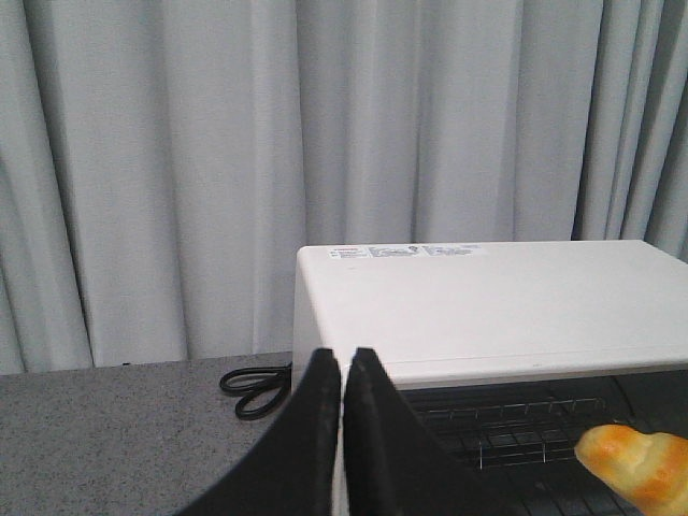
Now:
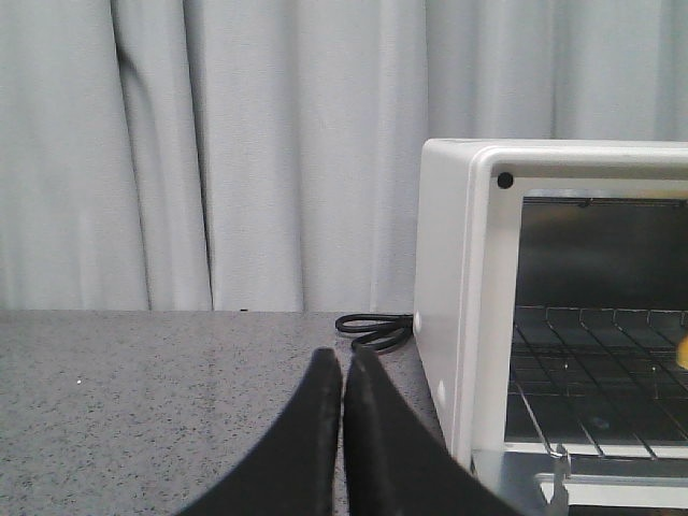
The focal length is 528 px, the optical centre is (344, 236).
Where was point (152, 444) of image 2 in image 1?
out of view
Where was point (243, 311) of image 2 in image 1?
[126, 365]
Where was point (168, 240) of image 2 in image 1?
[38, 303]
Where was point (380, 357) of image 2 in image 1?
[262, 420]
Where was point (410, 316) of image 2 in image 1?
[288, 368]
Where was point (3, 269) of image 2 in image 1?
out of view
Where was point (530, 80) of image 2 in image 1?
[396, 143]
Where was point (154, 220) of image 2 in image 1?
[20, 285]
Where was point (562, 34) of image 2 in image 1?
[425, 99]
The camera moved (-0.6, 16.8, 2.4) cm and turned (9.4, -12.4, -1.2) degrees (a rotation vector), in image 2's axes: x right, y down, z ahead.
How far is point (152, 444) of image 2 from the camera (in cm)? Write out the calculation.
Same point in image 1: out of view, so can't triangulate
Estimated depth ≈ 36.2 cm
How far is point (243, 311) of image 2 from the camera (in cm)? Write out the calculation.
Same point in image 1: (126, 365)
Lens distortion: small
Corrected for the turn = (126, 365) rotated by (-9.4, 12.4, 1.2) degrees = (240, 447)
Parallax in y = 447 - 311 = 136 px
Pixels from centre = 447 - 236 = 211 px
Depth = (focal length * move down - pixels from centre * move ahead) / parallax = (528 * 16.8 - 211 * 2.4) / 136 = (8870.4 - 506.4) / 136 = 8364 / 136 = 61.5 cm
